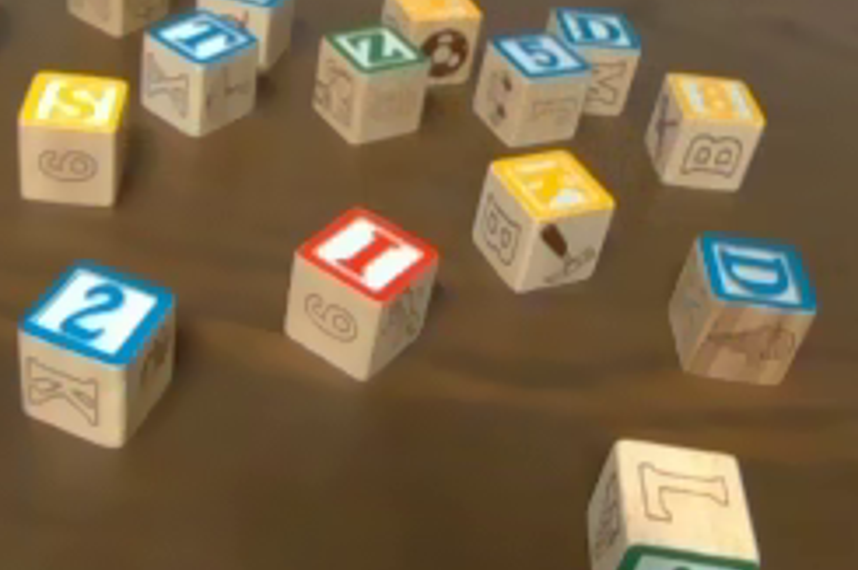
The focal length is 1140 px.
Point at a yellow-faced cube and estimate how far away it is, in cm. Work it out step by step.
Location: (78, 103)
Edge pixels: (68, 200), (75, 74)
Apparent size = √((75 − 68)² + (200 − 74)²) = 126 px
Real size ≈ 4.0 cm
Depth = focal length × real size ÷ apparent size = 1140 × 4.0 ÷ 126 = 36.2 cm
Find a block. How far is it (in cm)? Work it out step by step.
Location: (103, 323)
Edge pixels: (69, 430), (121, 274)
Apparent size = √((121 − 69)² + (430 − 274)²) = 164 px
Real size ≈ 4.1 cm
Depth = focal length × real size ÷ apparent size = 1140 × 4.1 ÷ 164 = 28.5 cm
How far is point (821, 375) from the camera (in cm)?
34.4
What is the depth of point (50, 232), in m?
0.352
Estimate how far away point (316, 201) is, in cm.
38.2
